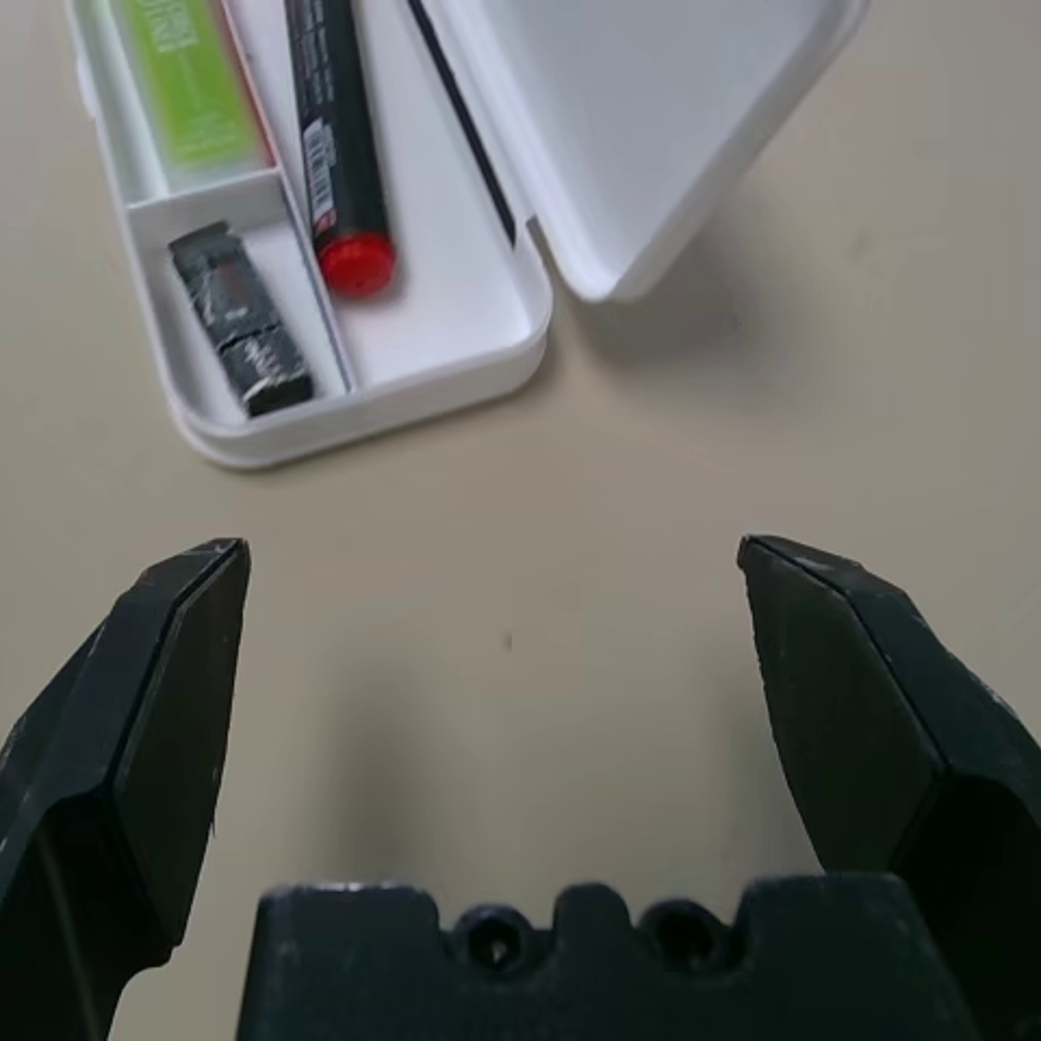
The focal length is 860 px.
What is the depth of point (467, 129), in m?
0.21
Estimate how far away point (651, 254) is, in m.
0.17
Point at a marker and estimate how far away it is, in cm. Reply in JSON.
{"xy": [348, 215], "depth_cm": 19.0}
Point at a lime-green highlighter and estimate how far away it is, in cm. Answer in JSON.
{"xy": [178, 44], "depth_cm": 20.9}
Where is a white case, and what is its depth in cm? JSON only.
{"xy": [623, 113], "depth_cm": 16.7}
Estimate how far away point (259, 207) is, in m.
0.20
